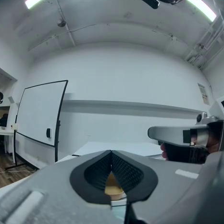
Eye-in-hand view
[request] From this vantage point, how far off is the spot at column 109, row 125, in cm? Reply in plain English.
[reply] About 105.9 centimeters.
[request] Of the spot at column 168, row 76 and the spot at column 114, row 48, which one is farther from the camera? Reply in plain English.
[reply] It's the spot at column 114, row 48.
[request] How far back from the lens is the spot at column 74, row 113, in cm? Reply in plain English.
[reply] The spot at column 74, row 113 sits about 110.9 centimeters away.
